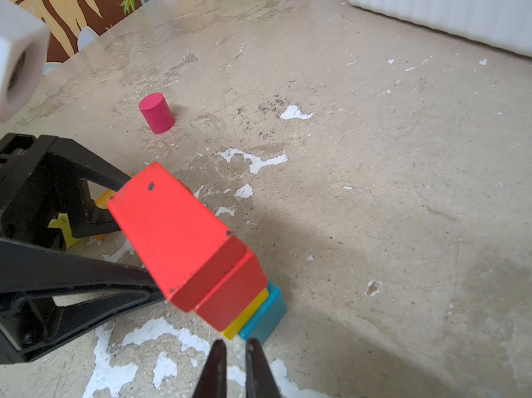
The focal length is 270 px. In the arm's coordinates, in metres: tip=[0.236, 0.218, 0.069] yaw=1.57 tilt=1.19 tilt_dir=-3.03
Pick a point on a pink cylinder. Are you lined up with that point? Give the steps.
Pink cylinder: pixel (157, 113)
Going straight down, the gripper lands at: (262, 384)
Gap right in the image: about -0.090 m
Gap up in the image: about 0.236 m
Image right, in the arm's axes = (cos(yaw), sin(yaw)) = (cos(1.57), sin(1.57)) = (0.001, 1.000)
Image up, in the arm's axes = (-sin(yaw), cos(yaw)) = (-1.000, 0.001)
Move = gap right * image right + gap up * image up = -0.090 * (0.001, 1.000) + 0.236 * (-1.000, 0.001) = (-0.236, -0.090) m
Target = tip + move = (0.236, 0.218) + (-0.236, -0.090) = (0.000, 0.128) m
Distance to move = sqrt((-0.236)^2 + (-0.090)^2) = 0.253 m
Lined up (within 0.02 m)? 0.253 >= 0.02, so no
